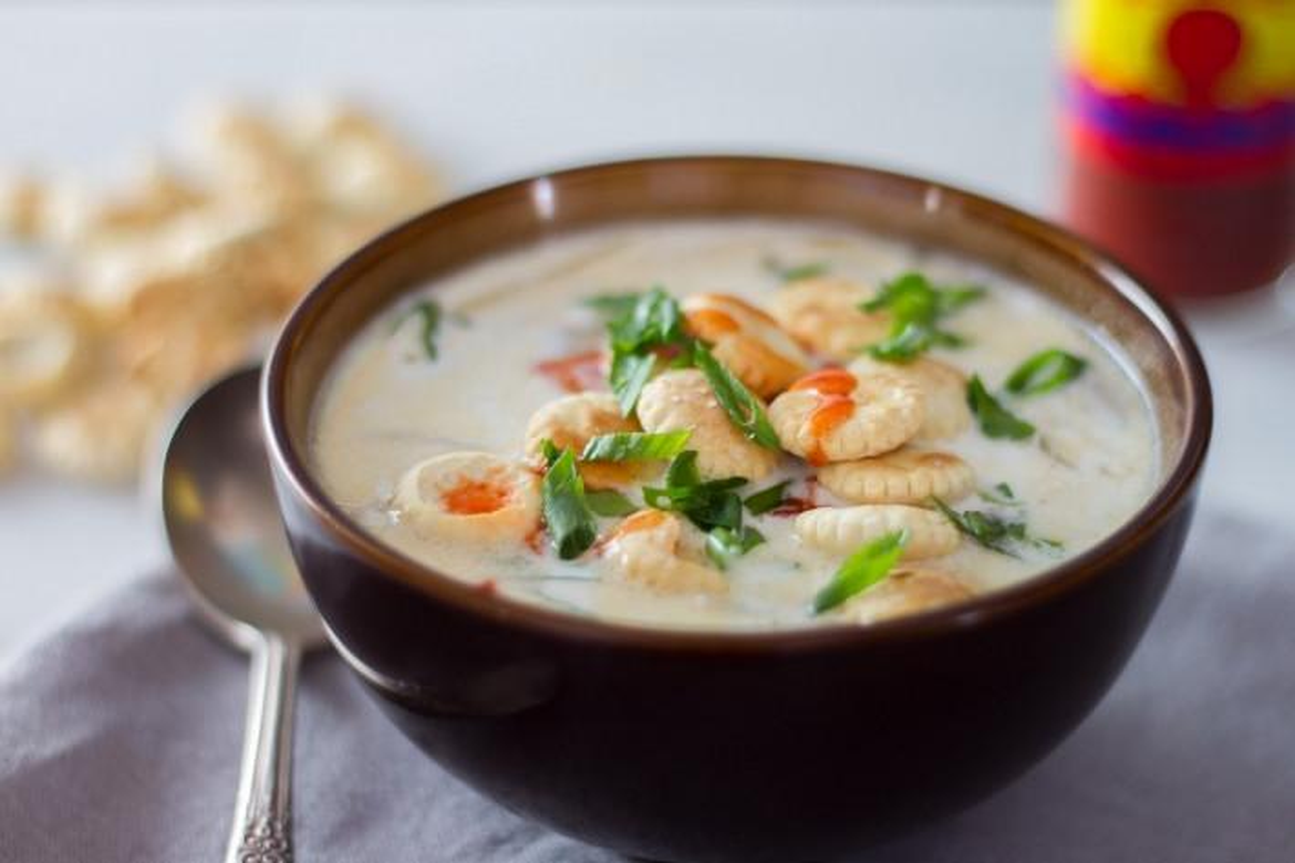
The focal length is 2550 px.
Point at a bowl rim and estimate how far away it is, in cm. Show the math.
Location: (765, 637)
Endpoints: (269, 447), (1210, 433)
Size in pixels = sqrt((1210 - 269)^2 + (447 - 433)^2) = 941 px
Physical size: about 14.0 cm
Distance from the camera = focal length * physical size / size in pixels = 2550 * 14.0 / 941 = 37.9 cm
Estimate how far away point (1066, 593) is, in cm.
37.2
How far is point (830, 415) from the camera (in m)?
0.413
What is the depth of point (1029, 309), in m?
0.475
